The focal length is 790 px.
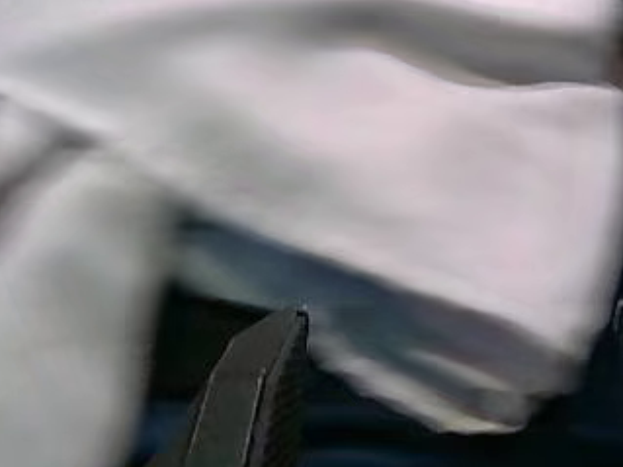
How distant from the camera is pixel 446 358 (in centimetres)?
16.1

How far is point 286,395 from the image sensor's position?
90 millimetres

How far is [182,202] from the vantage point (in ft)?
0.567

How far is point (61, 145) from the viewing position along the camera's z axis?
0.604 feet

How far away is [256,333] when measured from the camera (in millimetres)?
101

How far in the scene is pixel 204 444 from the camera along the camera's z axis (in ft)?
0.262
